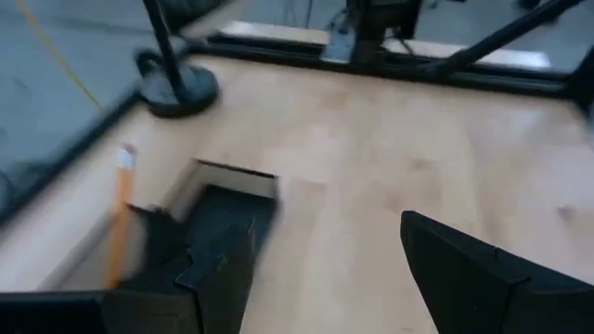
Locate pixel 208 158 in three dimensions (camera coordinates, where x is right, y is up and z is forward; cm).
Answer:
(-12.8, 1.6, 42.1)

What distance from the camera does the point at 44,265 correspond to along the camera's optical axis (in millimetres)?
314

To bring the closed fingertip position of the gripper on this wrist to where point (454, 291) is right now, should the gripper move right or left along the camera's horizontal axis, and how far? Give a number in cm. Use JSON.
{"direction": "right", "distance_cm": 2.9}

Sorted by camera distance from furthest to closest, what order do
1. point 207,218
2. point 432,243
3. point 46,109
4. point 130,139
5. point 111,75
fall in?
point 111,75 → point 46,109 → point 130,139 → point 207,218 → point 432,243

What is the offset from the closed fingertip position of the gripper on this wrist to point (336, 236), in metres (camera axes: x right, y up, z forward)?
(0.031, -0.055, 0.225)

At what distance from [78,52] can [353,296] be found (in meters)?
2.987

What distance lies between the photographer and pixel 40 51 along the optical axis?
2411mm

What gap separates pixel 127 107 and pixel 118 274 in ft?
1.095

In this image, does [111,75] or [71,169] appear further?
[111,75]

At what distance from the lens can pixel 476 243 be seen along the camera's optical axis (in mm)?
77

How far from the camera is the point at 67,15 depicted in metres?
2.877

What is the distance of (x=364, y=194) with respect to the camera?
1.229 feet

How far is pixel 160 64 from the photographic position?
0.561m

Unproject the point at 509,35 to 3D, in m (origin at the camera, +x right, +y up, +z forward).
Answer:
(0.325, 0.208, 0.461)

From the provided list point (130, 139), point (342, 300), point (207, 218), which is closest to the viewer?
point (342, 300)

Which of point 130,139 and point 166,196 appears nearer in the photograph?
point 166,196

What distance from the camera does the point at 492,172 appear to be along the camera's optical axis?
396 mm

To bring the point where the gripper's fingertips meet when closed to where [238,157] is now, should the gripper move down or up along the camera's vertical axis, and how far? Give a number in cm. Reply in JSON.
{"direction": "up", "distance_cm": 3.7}

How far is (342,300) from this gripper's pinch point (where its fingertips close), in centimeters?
20.9

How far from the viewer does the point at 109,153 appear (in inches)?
16.87

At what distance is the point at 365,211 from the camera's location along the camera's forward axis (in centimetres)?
35.7

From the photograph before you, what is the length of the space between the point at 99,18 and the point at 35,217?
3.320m

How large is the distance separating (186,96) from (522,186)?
0.494m

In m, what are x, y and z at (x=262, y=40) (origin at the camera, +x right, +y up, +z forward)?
(-0.079, 0.274, 0.634)

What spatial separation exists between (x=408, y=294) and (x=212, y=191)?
248 mm

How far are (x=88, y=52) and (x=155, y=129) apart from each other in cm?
258.2

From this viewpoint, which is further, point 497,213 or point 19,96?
point 19,96
